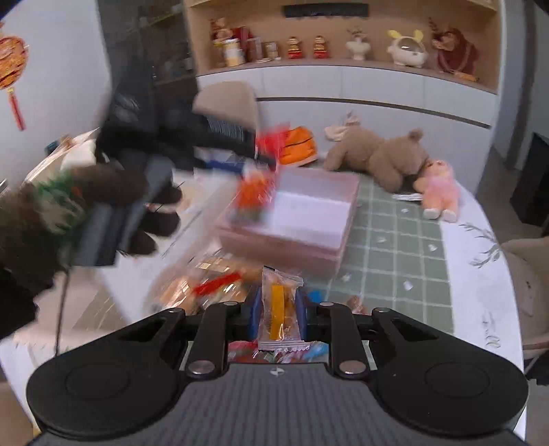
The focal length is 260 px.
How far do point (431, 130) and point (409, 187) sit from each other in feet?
2.813

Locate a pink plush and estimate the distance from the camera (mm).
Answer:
(437, 191), 448 mm

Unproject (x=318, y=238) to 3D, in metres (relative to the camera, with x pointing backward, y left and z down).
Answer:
(-0.443, -0.073, 0.012)

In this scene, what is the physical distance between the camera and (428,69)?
3.192ft

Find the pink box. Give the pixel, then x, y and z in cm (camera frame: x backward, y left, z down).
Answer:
(308, 219), at (-48.2, -6.0, -2.2)

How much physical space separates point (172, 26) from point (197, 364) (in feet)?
5.956

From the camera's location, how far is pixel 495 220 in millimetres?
1439

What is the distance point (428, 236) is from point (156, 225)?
1.458ft

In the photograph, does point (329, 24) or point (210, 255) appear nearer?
point (210, 255)

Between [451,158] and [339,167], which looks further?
[451,158]

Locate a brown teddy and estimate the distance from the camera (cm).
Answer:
[381, 158], 51.3 cm

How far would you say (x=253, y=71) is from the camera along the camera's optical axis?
1.182 metres

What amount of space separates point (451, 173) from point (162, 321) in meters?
0.593

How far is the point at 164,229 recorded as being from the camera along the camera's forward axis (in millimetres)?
225

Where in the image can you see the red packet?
(255, 191)

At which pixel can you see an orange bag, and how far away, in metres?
[296, 146], 0.599 metres

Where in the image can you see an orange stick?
[280,308]

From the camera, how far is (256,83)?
1.228 m

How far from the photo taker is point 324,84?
112.2 cm

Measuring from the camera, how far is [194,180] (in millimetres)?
459

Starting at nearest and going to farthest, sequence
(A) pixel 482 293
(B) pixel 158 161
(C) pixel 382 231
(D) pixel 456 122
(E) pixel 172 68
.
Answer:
(B) pixel 158 161
(A) pixel 482 293
(C) pixel 382 231
(D) pixel 456 122
(E) pixel 172 68

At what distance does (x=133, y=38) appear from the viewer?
1177 mm

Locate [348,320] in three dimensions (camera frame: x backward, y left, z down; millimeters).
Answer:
(-84, -25, 31)
